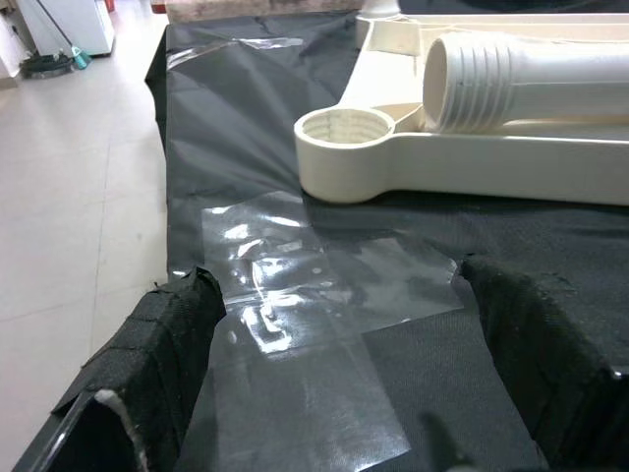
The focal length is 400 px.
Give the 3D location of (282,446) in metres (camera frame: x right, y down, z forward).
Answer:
(-0.012, 0.065, 0.124)

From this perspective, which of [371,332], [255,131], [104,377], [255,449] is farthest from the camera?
[255,131]

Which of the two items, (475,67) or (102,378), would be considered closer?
(102,378)

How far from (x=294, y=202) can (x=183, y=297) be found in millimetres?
156

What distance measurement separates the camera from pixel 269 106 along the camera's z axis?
352 millimetres

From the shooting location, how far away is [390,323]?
0.163 metres

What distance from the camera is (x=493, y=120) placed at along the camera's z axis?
0.700 feet

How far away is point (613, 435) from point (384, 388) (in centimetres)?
8.5

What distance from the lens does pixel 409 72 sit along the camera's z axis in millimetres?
382

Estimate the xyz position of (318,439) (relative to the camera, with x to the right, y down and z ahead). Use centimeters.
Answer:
(0.0, 6.4, 12.6)

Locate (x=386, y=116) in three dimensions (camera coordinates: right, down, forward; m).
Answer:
(0.040, -0.072, 0.237)

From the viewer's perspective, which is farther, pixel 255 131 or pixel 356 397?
pixel 255 131

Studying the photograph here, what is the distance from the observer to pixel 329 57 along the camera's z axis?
46.0 centimetres

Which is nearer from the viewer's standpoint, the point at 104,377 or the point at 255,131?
the point at 104,377

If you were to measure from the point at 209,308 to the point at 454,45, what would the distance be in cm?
18.5

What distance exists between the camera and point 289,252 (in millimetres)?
200

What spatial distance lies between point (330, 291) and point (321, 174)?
3.09 inches

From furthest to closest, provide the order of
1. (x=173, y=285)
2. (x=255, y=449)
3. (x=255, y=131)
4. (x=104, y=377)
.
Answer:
(x=255, y=131) > (x=255, y=449) > (x=173, y=285) > (x=104, y=377)

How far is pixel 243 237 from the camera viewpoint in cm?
21.1

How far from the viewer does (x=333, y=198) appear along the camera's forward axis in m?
0.234

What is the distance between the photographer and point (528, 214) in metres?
0.218

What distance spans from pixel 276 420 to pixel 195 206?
0.144 m
